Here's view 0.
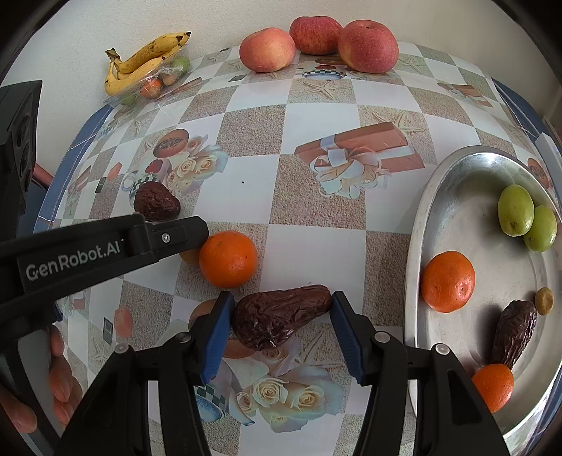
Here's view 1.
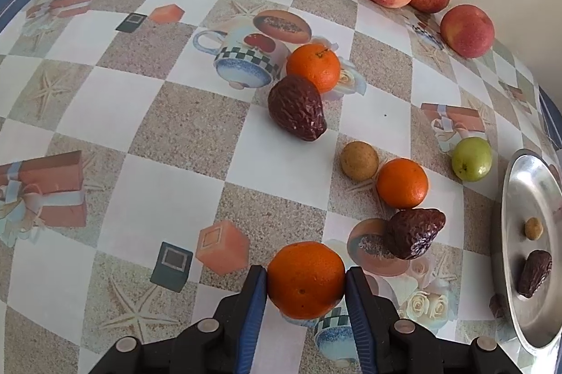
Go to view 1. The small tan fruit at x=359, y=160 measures 0.027 m across.
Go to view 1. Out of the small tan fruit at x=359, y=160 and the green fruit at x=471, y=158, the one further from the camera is the green fruit.
